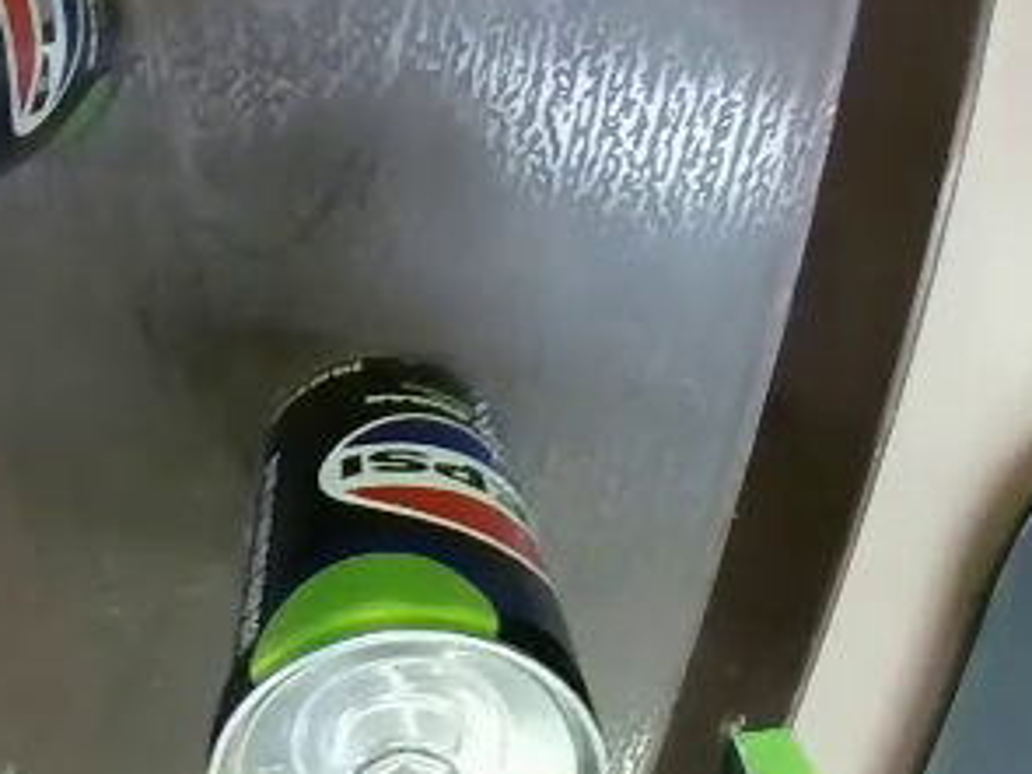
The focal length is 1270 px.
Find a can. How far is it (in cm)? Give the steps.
Position in the image: (407, 754)
Edge pixels: (236, 654), (571, 654)
Size in pixels = 571 - 236 = 335 px
Actual size ≈ 4.3 cm
Depth = focal length × actual size / size in pixels = 1270 × 4.3 / 335 = 16.3 cm
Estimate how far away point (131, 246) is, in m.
0.26
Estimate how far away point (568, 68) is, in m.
0.24
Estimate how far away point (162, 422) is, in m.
0.27
